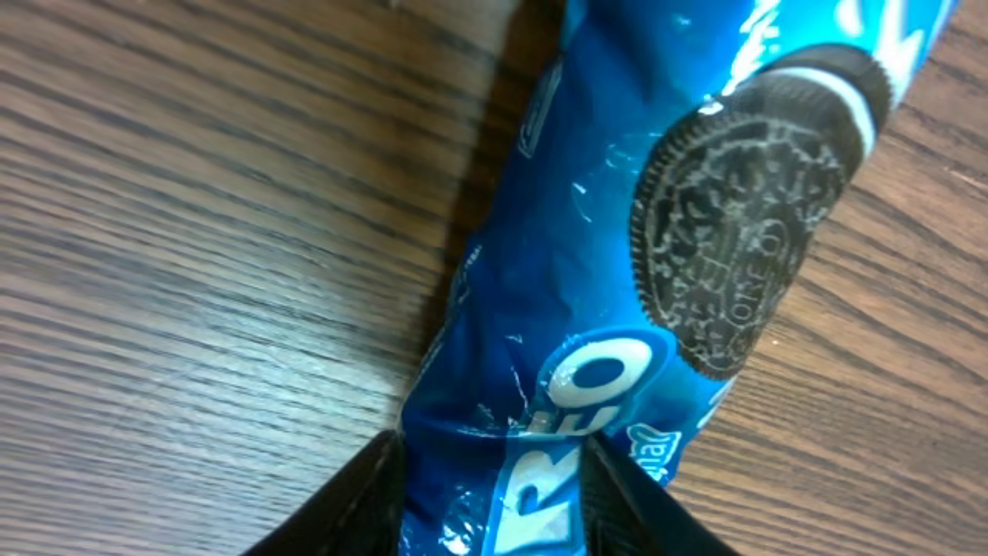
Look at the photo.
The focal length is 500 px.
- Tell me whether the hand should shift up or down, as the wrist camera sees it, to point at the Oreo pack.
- Up
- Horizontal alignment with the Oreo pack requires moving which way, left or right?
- Right
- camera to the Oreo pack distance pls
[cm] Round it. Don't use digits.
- Six centimetres
